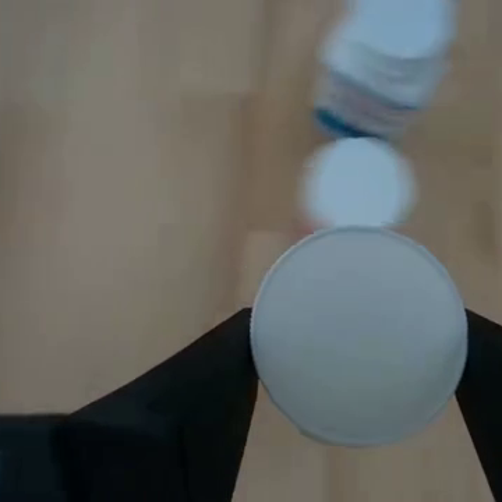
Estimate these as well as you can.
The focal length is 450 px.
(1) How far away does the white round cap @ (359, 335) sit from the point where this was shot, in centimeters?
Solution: 9.0 centimeters.
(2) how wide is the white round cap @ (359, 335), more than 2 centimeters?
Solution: Yes.
